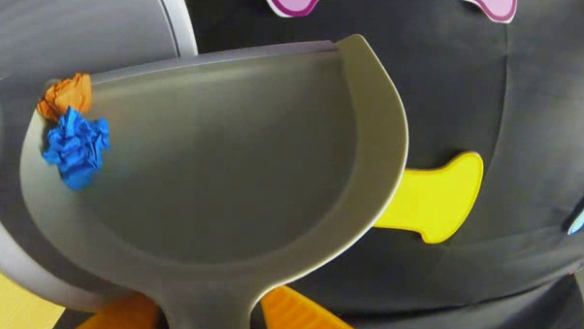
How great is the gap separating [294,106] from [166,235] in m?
0.11

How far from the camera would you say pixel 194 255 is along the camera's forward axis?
14.9 centimetres

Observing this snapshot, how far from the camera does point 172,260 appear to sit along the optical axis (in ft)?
0.48

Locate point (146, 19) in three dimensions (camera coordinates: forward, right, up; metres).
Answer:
(0.185, -0.101, 0.121)

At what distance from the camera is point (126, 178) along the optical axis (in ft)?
0.51

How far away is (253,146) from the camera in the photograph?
167 millimetres

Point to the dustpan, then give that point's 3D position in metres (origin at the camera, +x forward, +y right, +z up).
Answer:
(218,163), at (0.164, -0.039, 0.000)

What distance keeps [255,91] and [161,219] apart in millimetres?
96

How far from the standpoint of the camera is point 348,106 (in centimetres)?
17.6

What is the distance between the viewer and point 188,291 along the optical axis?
0.11 meters

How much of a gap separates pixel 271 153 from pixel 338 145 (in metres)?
0.04

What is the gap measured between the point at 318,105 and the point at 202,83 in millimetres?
69

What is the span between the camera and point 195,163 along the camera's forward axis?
16.3 centimetres

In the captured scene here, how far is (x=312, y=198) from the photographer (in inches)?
6.45

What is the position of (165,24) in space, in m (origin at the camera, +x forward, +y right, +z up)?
(0.193, -0.089, 0.118)
